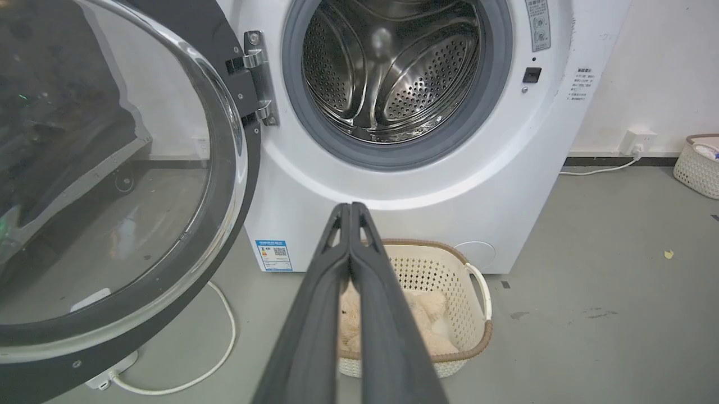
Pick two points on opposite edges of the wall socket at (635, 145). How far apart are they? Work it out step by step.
True size: about 10.1 cm
Edges: (630, 155), (644, 129)
Size in pixels = sqrt((644 - 630)^2 + (155 - 129)^2) = 30 px
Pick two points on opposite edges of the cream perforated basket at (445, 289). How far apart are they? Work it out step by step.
True size: about 23.1 cm
Edges: (425, 241), (473, 356)
Size in pixels = sqrt((473 - 425)^2 + (356 - 241)^2) = 125 px
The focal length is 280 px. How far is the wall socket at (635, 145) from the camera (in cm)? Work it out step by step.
Depth = focal length * true size / size in pixels = 280 * 10.1 / 30 = 94.3 cm
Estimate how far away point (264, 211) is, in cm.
55.7
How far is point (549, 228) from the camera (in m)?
0.819
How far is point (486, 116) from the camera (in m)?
0.446
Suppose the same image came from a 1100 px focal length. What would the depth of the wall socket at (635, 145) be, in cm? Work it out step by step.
Depth = focal length * true size / size in pixels = 1100 * 10.1 / 30 = 370.3 cm
